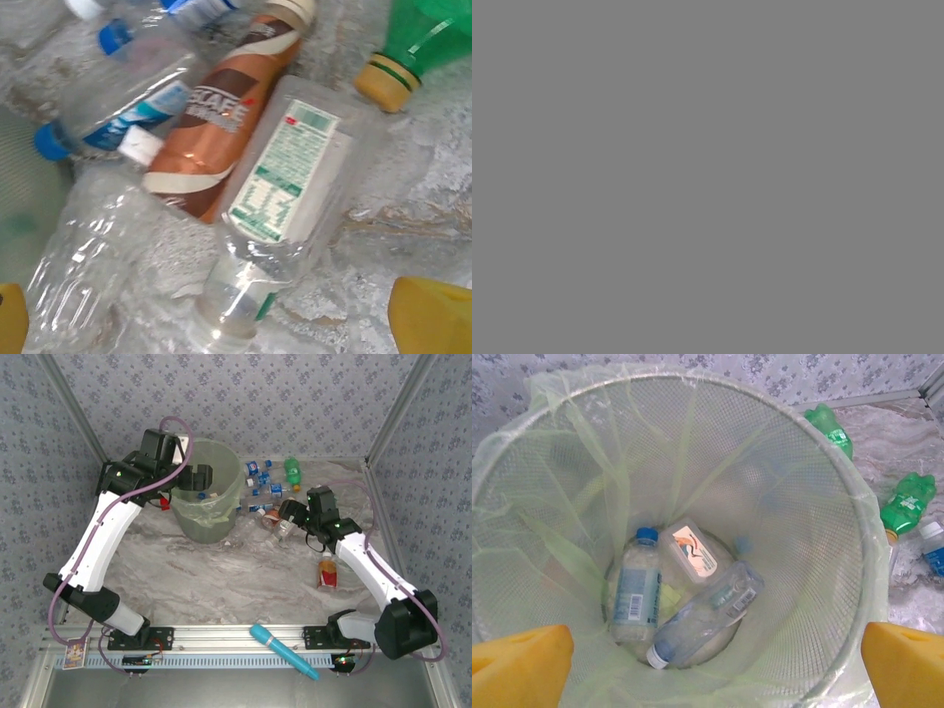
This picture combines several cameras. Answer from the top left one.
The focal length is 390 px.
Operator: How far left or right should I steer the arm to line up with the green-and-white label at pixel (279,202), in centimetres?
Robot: Just about 3.8 centimetres right.
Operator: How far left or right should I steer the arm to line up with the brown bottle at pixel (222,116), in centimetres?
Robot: Just about 1.1 centimetres right.
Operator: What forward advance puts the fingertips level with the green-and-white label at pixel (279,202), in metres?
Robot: 0.101 metres more.
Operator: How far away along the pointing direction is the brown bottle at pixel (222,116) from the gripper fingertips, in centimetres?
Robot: Around 14.8 centimetres forward.
